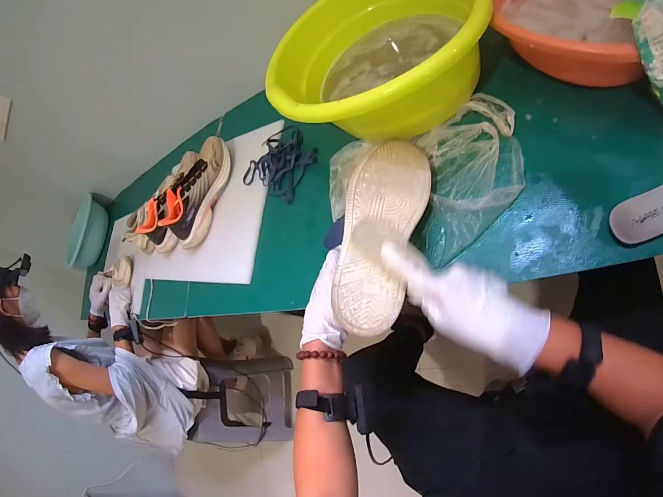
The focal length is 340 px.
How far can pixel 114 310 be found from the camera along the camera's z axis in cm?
85.9

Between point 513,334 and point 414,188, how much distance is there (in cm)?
23.3

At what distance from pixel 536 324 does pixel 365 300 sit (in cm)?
19.5

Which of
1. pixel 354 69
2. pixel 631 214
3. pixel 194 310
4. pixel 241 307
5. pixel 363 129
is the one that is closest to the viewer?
pixel 631 214

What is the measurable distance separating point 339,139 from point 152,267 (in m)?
0.65

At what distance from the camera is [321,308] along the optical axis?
0.43 m

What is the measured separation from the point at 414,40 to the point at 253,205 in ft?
1.49

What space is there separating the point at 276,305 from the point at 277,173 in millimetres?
261

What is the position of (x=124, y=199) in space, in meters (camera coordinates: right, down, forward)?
(-0.856, -0.200, 1.182)

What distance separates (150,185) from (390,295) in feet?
3.57

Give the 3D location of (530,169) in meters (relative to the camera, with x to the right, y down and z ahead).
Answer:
(0.270, -0.110, 0.393)

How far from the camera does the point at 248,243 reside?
2.147 ft

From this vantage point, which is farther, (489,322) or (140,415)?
(140,415)

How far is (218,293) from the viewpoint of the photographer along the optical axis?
2.226 ft

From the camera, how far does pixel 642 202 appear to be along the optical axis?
0.928 ft

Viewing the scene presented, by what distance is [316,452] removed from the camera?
0.34 metres

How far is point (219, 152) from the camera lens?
0.75 metres

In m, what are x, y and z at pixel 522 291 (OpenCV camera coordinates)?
(0.604, 0.138, 0.940)

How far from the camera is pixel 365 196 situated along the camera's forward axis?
427 millimetres

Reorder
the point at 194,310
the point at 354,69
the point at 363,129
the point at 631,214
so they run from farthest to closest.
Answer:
1. the point at 194,310
2. the point at 354,69
3. the point at 363,129
4. the point at 631,214

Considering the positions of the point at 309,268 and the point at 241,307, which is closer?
the point at 309,268

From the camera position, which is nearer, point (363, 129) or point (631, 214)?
point (631, 214)

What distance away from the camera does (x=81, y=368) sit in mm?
720
